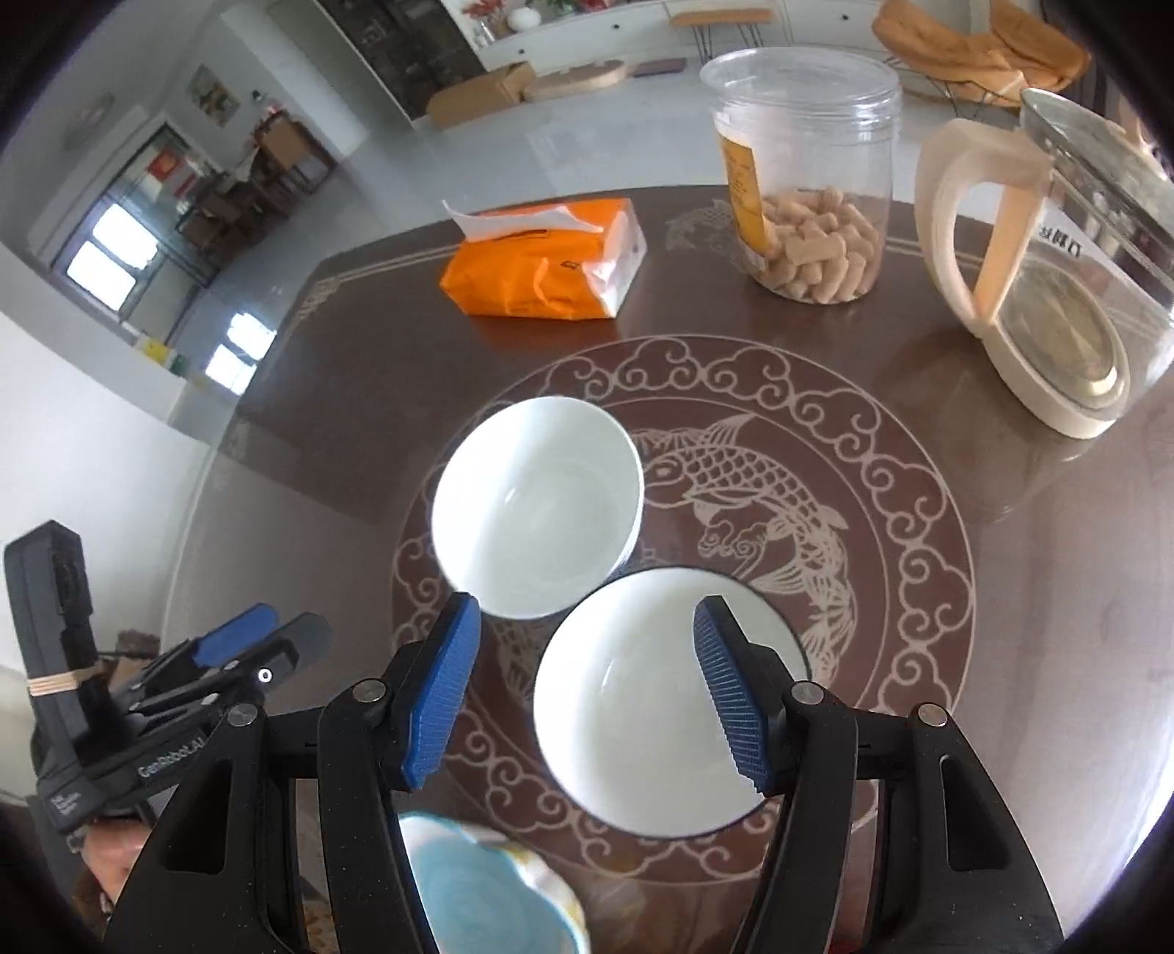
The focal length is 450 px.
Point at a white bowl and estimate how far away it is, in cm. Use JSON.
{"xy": [540, 498], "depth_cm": 25.1}
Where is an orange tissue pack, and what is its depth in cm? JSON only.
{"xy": [569, 260], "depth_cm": 28.5}
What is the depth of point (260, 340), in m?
2.129
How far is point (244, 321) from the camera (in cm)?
241.2
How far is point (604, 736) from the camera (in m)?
0.185
